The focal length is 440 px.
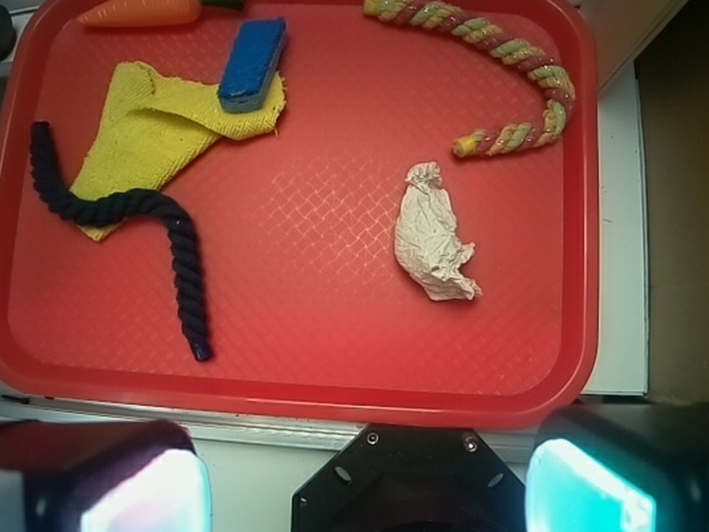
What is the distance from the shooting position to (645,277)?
0.286 metres

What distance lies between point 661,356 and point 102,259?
374 millimetres

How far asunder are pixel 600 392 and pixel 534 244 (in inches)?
4.17

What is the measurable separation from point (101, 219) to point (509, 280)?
0.269 metres

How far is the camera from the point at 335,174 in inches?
11.62

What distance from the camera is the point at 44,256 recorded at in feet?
0.957

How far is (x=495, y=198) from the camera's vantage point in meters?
0.291

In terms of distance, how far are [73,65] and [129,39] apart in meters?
0.046

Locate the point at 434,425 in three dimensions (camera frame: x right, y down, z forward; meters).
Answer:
(0.049, 0.097, 0.261)

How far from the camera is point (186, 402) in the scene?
0.268 meters

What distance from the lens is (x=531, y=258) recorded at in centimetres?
28.6

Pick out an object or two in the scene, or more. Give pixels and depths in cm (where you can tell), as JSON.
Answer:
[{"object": "crumpled white wad", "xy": [434, 231], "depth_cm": 25.2}, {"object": "multicoloured rope", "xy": [519, 53]}, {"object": "toy carrot", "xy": [149, 3], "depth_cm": 29.9}, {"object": "dark navy rope", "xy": [182, 236]}, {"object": "red tray", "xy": [348, 365], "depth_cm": 27.8}, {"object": "yellow cloth", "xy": [163, 117], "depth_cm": 29.3}]

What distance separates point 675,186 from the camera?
0.266m

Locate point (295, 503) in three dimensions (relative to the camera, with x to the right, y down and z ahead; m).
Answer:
(-0.035, 0.140, 0.249)

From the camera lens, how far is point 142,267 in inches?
11.38
